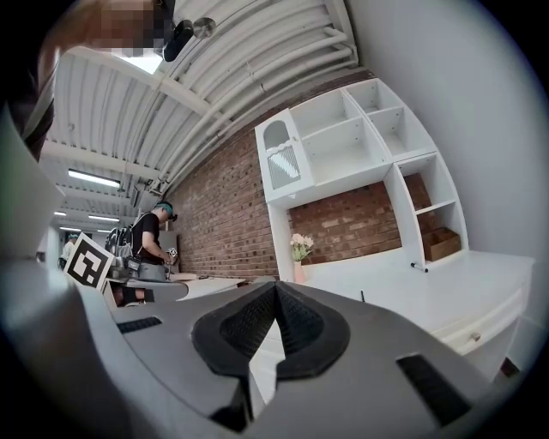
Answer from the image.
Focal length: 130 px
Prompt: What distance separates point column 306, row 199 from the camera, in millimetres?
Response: 824 millimetres

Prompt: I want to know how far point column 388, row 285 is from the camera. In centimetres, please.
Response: 41.9 centimetres

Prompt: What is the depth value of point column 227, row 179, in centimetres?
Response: 148.5 centimetres

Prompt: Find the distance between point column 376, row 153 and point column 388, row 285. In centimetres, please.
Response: 68.1 centimetres

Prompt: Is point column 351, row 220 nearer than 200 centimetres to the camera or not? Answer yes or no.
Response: yes

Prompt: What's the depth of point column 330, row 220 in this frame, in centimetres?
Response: 87.6 centimetres

